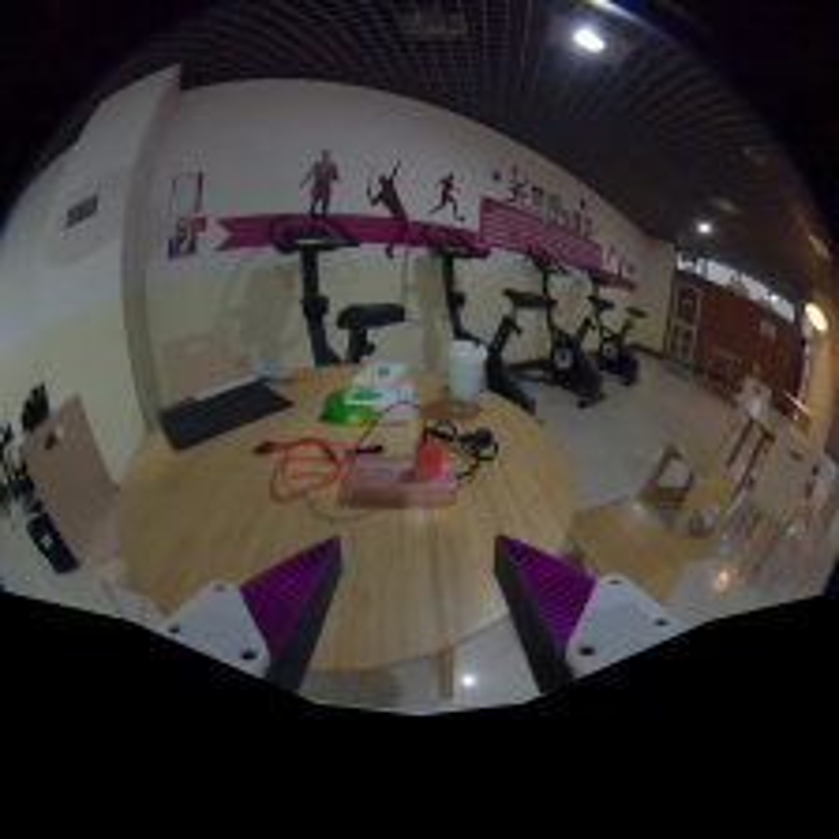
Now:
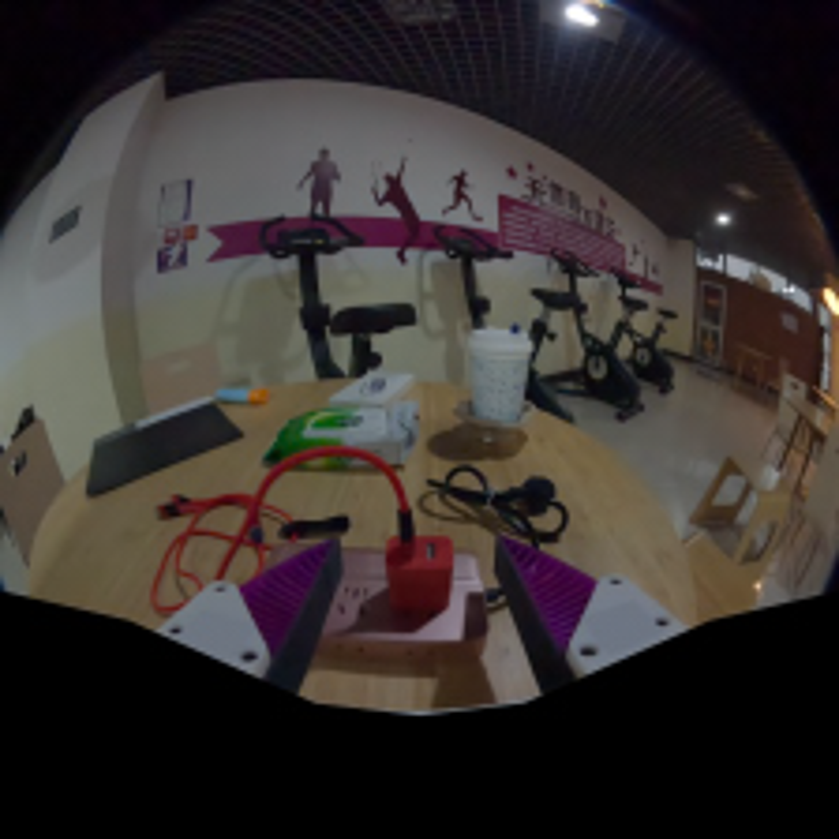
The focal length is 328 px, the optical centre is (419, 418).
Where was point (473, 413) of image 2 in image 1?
[449, 393]
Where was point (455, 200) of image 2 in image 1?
[441, 201]
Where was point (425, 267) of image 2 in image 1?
[409, 262]
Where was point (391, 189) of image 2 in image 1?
[384, 189]
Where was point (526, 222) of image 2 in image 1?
[505, 222]
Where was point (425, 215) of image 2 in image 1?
[413, 215]
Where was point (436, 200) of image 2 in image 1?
[424, 201]
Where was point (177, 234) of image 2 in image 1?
[188, 224]
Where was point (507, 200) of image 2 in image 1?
[489, 201]
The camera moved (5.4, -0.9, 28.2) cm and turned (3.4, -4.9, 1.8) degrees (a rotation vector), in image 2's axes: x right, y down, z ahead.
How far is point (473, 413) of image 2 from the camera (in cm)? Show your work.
Match in image 1: (449, 393)
Lens distortion: small
With the camera's turn undone = (449, 393) rotated by (-3.4, 4.9, -1.8) degrees = (477, 411)
Disparity in x = 477 - 473 = 4 px, too small to triangulate
Depth by eye ~ 45.5 cm
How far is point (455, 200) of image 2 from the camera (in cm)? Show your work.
Match in image 1: (441, 201)
Lens distortion: too large to triangulate
Depth by eye ~ 206.7 cm
